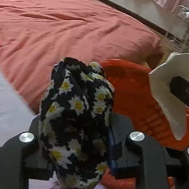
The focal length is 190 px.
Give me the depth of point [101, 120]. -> 8.9 centimeters.
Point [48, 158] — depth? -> 7.7 centimeters.
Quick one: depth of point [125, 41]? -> 99.9 centimeters.
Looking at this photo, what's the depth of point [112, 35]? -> 100.4 centimeters.
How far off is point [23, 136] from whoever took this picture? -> 8.0 centimeters.
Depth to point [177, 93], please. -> 16.7 centimeters.
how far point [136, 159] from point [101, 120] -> 2.5 centimeters.
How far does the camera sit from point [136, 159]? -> 7.6 centimeters.
